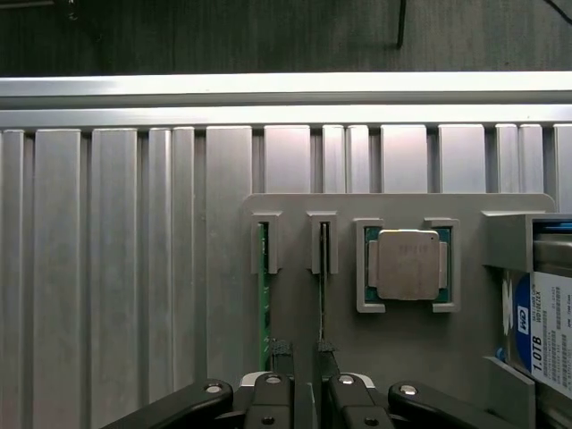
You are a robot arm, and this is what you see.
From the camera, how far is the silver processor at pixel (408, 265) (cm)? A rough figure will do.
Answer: 22 centimetres.
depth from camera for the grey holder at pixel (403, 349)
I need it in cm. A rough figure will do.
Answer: 23 centimetres.
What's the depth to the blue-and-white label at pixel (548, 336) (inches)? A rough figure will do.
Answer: 7 inches.
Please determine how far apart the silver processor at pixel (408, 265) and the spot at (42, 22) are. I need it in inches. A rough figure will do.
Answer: 54 inches.
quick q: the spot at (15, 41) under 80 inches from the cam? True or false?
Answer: True.
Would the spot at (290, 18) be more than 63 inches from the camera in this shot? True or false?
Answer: False.
